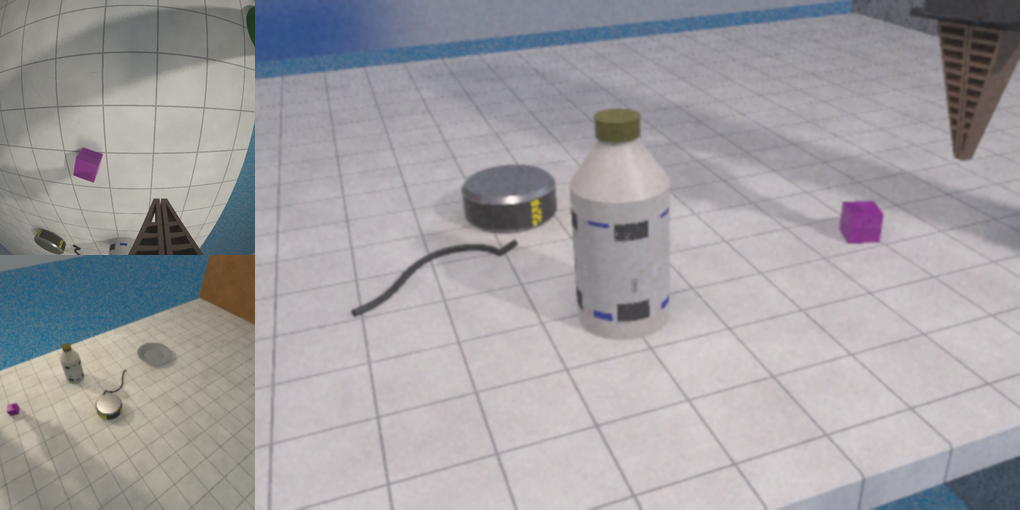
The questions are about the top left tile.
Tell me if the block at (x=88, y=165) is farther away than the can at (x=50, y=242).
No.
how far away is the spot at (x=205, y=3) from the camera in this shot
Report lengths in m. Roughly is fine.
0.11 m.
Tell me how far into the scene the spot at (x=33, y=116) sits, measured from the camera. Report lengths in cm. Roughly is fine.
17 cm.
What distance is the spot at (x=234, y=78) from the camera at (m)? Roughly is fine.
0.14 m.
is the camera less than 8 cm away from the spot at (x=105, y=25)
No.
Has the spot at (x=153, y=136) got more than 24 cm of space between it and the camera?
No.
